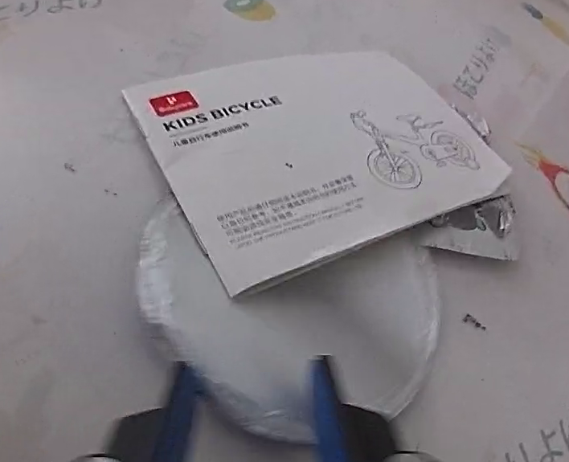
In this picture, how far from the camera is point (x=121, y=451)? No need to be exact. roughly 81 millimetres
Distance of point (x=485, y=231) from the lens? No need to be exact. roughly 201 millimetres
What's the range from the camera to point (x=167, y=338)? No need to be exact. roughly 143 millimetres
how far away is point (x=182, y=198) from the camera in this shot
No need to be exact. roughly 170 millimetres
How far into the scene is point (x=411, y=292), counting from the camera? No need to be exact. roughly 175 millimetres
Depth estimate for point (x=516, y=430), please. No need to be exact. roughly 156 millimetres
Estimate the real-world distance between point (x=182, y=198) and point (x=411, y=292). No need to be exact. roughly 89 millimetres
